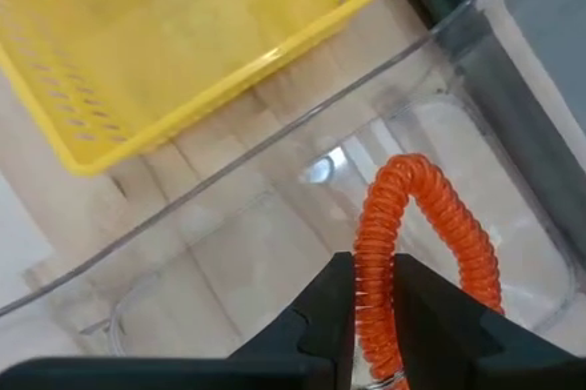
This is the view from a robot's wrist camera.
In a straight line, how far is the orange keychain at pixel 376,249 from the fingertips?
0.004 m.
